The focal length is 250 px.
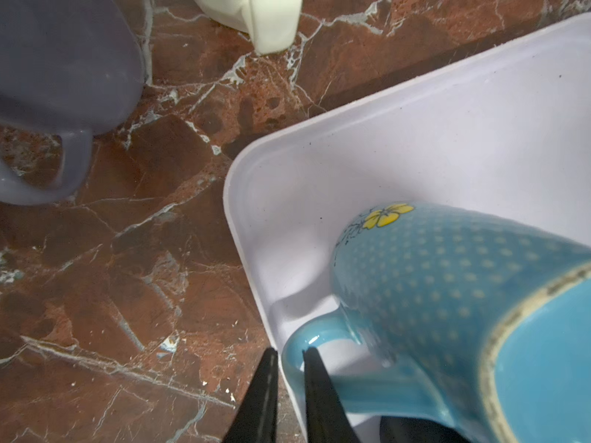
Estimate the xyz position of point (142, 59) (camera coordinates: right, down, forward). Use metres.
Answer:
(-0.093, -0.092, 0.148)

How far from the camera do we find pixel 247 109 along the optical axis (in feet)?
0.51

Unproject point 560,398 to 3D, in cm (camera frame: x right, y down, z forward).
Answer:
(6.3, 3.9, 6.0)

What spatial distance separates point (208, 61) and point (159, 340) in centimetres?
16.9

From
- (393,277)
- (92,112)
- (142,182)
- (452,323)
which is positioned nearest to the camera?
(452,323)

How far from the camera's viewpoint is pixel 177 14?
0.15 meters

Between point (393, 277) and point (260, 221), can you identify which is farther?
point (260, 221)

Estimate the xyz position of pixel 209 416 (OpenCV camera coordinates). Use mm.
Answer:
(-57, 120, 163)

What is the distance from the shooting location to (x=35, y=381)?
156mm

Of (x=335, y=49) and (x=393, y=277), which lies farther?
(x=335, y=49)

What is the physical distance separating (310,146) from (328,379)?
11.9 cm

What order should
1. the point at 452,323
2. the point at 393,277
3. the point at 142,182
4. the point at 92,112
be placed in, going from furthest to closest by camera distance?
the point at 142,182
the point at 92,112
the point at 393,277
the point at 452,323

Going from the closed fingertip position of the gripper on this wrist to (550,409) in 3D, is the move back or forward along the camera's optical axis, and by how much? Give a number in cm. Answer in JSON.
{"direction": "back", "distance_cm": 3.4}

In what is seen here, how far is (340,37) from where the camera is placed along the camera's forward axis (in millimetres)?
157

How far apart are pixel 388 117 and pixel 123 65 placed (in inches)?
5.98

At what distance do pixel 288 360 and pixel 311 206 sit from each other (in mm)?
82

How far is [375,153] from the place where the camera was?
15.8cm

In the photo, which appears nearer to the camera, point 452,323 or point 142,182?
point 452,323

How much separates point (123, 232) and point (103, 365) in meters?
0.08

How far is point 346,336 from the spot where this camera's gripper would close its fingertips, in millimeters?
48

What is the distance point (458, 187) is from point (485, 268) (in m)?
0.11

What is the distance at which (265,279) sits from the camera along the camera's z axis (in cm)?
15.8

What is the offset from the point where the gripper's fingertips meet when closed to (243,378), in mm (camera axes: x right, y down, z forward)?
(-32, 46, 69)

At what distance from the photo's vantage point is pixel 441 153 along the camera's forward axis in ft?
0.53

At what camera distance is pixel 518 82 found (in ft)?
0.53

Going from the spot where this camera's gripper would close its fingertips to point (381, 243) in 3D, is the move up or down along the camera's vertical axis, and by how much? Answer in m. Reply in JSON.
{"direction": "up", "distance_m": 0.042}

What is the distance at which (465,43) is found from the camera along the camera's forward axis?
162 mm
